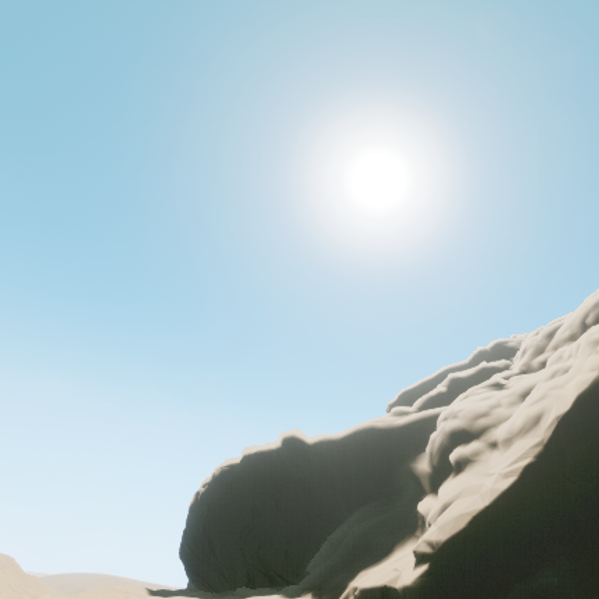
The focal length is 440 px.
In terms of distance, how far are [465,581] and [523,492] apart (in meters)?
4.49

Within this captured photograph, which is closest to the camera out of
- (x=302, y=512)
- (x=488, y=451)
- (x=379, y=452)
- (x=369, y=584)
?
(x=369, y=584)

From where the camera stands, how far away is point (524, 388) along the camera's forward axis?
87.6 ft

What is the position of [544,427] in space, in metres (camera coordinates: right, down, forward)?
(11.22, 6.04, 19.83)

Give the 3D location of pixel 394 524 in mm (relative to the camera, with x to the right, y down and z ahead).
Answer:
(5485, 13156, 24320)

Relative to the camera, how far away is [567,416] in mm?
19382

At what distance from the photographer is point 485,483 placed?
1934 centimetres

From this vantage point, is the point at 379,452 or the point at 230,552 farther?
the point at 230,552

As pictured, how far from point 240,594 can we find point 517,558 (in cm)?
1704

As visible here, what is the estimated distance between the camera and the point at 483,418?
26.0m

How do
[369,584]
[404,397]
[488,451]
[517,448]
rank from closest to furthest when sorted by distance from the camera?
[369,584], [517,448], [488,451], [404,397]

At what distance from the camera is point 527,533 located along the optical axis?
16.5 metres

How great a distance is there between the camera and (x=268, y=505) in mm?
35135

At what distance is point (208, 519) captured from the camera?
121 ft

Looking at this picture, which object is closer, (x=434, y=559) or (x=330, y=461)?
(x=434, y=559)

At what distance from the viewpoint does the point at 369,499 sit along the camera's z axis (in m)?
31.1

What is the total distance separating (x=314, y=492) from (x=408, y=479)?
9045 millimetres

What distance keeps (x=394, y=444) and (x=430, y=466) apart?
607 cm

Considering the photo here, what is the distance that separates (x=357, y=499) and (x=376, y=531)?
25.0 ft

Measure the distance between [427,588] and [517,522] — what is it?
15.1ft

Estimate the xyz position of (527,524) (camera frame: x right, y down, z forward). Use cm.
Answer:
(909, 909, 1681)

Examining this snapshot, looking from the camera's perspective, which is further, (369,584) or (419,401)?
(419,401)

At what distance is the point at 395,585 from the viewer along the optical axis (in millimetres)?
17316
